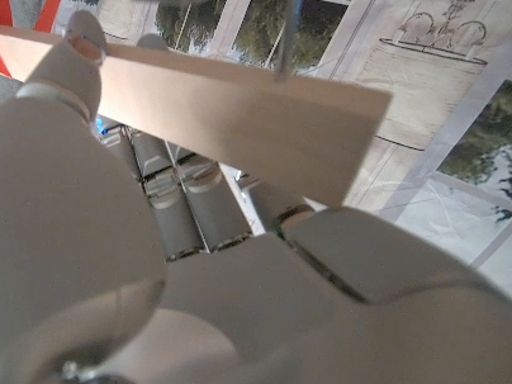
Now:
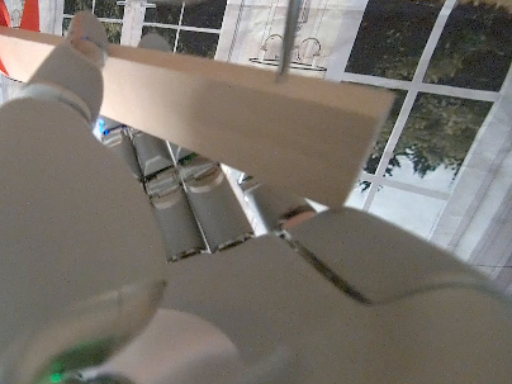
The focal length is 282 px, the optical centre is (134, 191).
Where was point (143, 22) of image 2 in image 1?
out of view
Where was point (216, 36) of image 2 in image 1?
[343, 8]
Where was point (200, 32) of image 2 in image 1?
[325, 1]
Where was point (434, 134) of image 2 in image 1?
out of view
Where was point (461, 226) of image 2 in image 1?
out of view
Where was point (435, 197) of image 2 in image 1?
out of view
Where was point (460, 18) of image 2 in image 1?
out of view
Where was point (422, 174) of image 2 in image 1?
out of view
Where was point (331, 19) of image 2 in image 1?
out of view
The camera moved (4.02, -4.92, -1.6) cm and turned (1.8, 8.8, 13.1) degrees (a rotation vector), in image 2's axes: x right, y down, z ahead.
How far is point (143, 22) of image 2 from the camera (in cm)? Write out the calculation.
Match in image 1: out of view, so can't triangulate
Depth ≈ 53.2 cm
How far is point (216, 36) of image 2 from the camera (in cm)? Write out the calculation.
Match in image 1: (343, 8)
Lens distortion: small, but non-square pixels can throw off triangulation
Depth ≈ 48.1 cm
